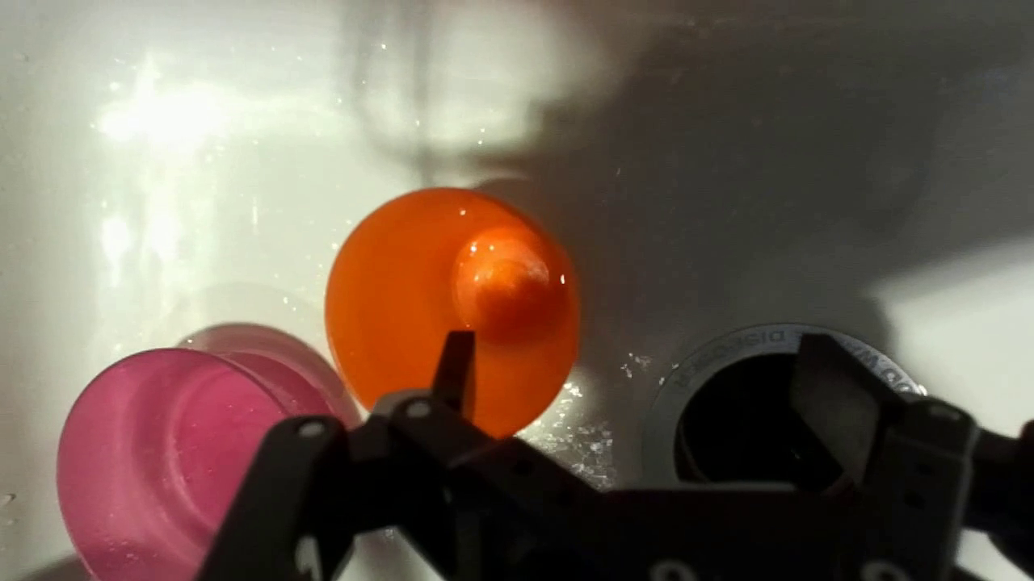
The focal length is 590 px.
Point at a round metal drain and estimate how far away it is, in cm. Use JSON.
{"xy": [752, 353], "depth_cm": 24.0}
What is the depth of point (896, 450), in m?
0.10
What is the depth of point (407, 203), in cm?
17.1
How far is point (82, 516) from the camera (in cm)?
25.7
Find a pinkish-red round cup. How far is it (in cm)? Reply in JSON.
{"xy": [174, 414], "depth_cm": 28.7}
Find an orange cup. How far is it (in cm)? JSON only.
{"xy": [436, 293], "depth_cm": 19.8}
